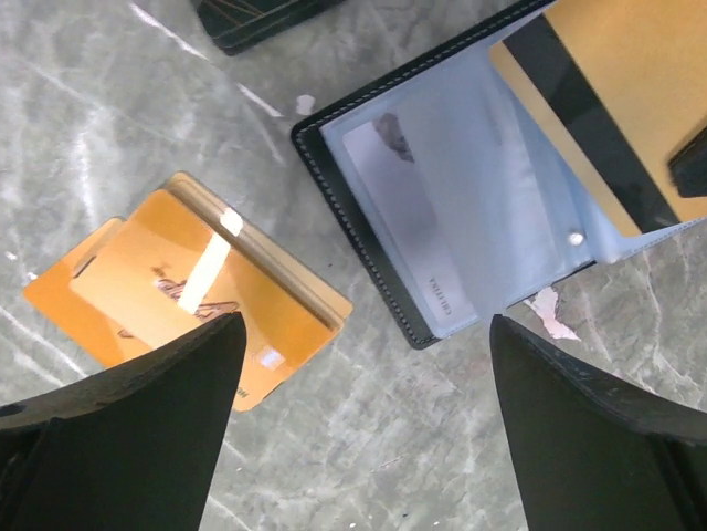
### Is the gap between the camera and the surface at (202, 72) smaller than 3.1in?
no

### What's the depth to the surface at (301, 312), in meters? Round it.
roughly 0.19m

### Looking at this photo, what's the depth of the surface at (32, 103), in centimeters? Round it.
roughly 17cm

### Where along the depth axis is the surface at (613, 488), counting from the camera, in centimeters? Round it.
roughly 7cm

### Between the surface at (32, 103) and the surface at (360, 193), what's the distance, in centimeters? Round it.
roughly 12cm

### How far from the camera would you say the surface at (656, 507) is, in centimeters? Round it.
roughly 6cm

